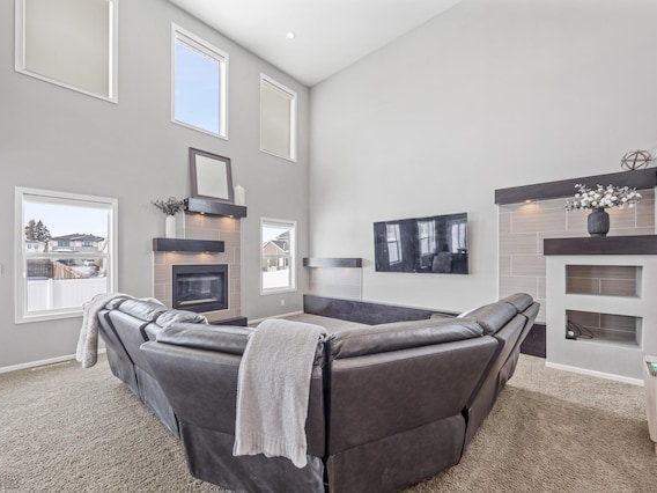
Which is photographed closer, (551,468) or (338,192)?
(551,468)

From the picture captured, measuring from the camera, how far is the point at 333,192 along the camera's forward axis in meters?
6.43

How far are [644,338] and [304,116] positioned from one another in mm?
6453

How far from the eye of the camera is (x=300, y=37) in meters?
5.41

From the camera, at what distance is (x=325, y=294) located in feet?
20.9

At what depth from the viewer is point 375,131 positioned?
5752 millimetres

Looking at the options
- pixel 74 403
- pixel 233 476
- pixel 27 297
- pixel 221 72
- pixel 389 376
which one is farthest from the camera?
pixel 221 72

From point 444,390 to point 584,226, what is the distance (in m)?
3.26

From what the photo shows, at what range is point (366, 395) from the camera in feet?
4.28

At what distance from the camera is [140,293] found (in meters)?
4.28

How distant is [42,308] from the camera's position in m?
3.56

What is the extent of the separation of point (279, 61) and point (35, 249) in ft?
16.7

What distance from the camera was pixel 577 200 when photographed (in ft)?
11.2

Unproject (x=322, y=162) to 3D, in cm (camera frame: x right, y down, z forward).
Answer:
(-15, -180, 667)

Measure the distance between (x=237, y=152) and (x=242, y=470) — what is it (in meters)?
5.08

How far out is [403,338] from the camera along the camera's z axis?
4.71 feet

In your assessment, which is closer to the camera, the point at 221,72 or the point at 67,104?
the point at 67,104

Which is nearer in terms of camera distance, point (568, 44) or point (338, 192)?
point (568, 44)

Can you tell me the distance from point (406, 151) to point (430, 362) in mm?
4539

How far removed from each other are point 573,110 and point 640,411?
10.5 feet

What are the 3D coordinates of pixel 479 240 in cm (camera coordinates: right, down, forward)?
(211, -9, 441)

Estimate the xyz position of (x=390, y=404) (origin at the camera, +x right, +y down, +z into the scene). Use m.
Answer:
(0.27, 0.70, 1.39)

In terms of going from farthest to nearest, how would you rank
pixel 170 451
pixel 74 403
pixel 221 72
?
pixel 221 72 → pixel 74 403 → pixel 170 451
